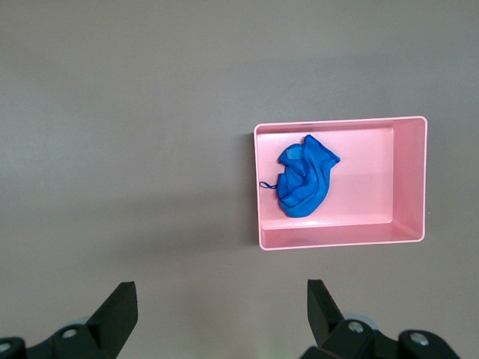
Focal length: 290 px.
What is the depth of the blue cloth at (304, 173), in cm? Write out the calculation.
Physical size: about 15.9 cm
Opposite edges: (279, 205), (325, 147)
Apparent size = sqrt((325 - 279)^2 + (205 - 147)^2) = 74 px
Distance from the camera = focal length * physical size / apparent size = 290 * 15.9 / 74 = 62.3 cm
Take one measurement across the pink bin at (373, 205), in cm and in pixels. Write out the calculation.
Physical size: about 33.2 cm
Opposite edges: (256, 187), (424, 179)
Apparent size = sqrt((424 - 256)^2 + (187 - 179)^2) = 168 px
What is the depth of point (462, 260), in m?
0.67
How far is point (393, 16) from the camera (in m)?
0.60
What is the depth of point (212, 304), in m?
0.68
